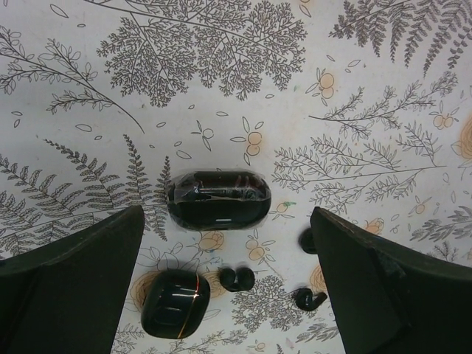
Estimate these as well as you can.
Where along the depth axis is the earbud seen at (240, 280), counting from the camera? Give it in cm. Roughly is fine.
Answer:
22
L/R offset to the earbud seen at (240, 280) from the tips? Give it in cm. Roughly is fine.
Answer:
right 1
